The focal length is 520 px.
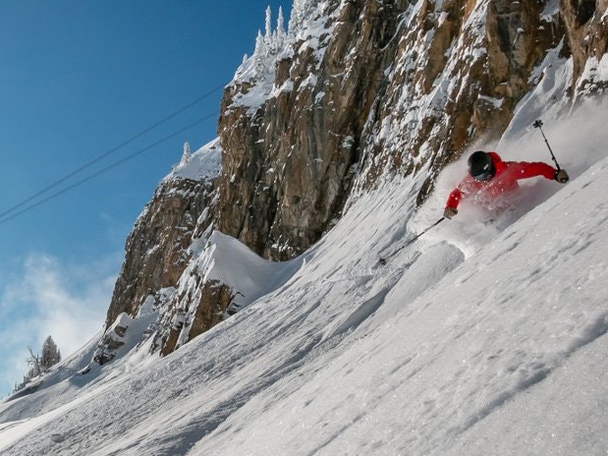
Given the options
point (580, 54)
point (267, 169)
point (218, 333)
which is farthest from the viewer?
point (267, 169)

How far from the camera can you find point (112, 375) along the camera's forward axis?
134 ft

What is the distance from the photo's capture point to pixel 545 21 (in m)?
18.5

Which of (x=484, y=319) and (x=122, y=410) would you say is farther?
(x=122, y=410)

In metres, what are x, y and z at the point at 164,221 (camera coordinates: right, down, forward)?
(-21.27, -0.98, 78.77)

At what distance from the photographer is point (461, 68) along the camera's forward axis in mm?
21753

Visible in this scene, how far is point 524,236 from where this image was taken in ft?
17.2

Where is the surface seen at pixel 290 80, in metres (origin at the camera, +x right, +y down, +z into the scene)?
(-1.22, -13.08, 45.75)

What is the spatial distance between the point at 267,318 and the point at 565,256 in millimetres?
13254

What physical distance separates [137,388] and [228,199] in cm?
3589

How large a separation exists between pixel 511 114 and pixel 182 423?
15.2 m

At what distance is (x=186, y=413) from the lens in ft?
33.4

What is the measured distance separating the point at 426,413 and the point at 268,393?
19.6ft

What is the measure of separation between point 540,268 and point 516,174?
5511mm

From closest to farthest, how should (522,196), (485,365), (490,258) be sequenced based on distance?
(485,365) → (490,258) → (522,196)

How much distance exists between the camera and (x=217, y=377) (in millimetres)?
12810

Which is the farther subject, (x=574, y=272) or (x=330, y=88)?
(x=330, y=88)

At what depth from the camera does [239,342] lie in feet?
50.3

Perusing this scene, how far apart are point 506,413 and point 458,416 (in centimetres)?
31

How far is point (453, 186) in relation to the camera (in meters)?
14.9

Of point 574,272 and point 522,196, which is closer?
point 574,272

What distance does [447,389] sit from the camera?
10.3 ft

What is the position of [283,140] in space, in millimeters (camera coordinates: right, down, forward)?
(-1750, -7452, 43822)
